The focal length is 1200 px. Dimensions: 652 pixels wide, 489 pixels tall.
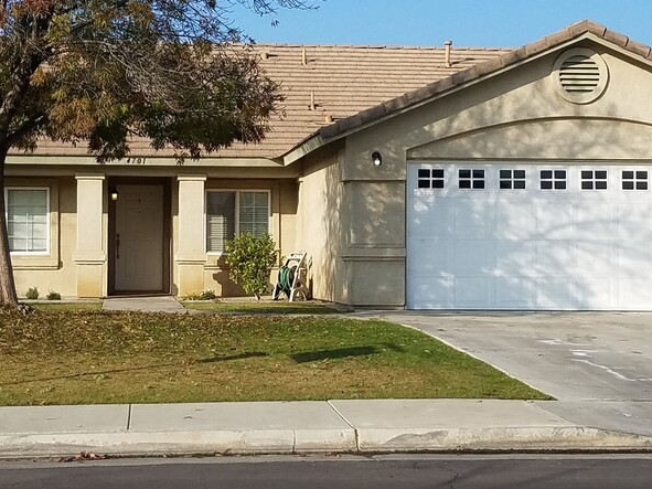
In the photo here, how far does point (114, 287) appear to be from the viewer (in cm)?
2442

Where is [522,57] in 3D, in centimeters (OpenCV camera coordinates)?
(321, -305, 1967)

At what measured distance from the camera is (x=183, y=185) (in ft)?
75.9

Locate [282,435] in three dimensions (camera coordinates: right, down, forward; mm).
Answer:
(-356, 1562, 9872)

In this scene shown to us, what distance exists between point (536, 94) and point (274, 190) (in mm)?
6234

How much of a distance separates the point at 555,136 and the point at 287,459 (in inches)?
467

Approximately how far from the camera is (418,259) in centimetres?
1989

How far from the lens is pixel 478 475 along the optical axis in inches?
355

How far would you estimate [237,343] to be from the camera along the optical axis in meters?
14.8

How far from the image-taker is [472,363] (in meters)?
13.6

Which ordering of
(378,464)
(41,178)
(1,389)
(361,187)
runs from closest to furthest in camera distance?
1. (378,464)
2. (1,389)
3. (361,187)
4. (41,178)

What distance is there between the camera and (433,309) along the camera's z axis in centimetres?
1985

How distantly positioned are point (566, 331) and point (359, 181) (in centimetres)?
440

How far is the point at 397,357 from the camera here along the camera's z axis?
1387 centimetres

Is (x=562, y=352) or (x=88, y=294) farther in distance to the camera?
(x=88, y=294)

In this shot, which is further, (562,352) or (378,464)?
(562,352)

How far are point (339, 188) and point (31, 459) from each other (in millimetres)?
11292

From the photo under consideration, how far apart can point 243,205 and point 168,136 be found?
7505 mm

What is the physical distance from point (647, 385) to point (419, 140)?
7928mm

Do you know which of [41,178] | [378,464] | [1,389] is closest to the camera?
[378,464]

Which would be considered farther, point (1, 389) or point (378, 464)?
point (1, 389)

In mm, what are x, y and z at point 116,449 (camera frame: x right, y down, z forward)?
(-1695, 1657, 9664)

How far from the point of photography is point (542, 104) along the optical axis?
20.0m
